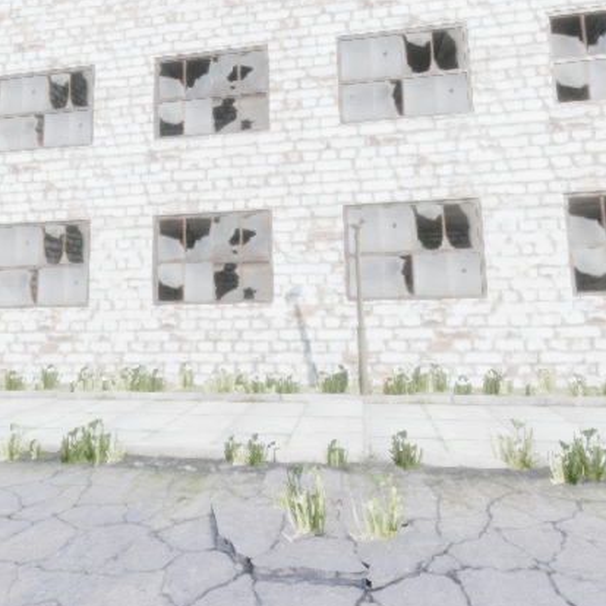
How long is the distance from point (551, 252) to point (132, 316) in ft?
30.3

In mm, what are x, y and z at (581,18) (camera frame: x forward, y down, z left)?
(15027, -9585, -9342)

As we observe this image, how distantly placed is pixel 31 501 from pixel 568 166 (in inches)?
420

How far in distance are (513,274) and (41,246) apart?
44.9 ft

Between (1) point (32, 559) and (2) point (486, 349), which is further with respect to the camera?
(2) point (486, 349)

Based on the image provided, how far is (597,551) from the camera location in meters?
3.86

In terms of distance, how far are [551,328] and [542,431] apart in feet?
11.7

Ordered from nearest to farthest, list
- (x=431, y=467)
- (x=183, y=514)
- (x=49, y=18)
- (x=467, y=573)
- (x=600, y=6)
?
(x=467, y=573)
(x=183, y=514)
(x=431, y=467)
(x=600, y=6)
(x=49, y=18)

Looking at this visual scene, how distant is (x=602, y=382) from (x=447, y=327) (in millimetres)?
3035

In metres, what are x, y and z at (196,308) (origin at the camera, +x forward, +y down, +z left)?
(10.73, 0.06, 2.45)

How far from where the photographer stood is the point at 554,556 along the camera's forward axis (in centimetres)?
378

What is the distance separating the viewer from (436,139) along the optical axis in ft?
32.8

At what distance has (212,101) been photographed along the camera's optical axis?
20.1 m

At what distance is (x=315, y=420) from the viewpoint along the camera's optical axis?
7.60 meters

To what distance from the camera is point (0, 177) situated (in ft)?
37.1

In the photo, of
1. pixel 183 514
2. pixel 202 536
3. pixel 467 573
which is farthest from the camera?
pixel 183 514

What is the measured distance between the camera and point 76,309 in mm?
11107

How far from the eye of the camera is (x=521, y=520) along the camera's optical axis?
4.34 meters

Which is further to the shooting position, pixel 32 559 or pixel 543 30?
pixel 543 30

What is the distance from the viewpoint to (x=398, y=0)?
10.0 m

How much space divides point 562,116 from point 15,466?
1134 cm

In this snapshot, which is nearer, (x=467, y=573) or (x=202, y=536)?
(x=467, y=573)

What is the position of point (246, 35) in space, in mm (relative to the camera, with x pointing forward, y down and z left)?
(10447, -6443, 1358)
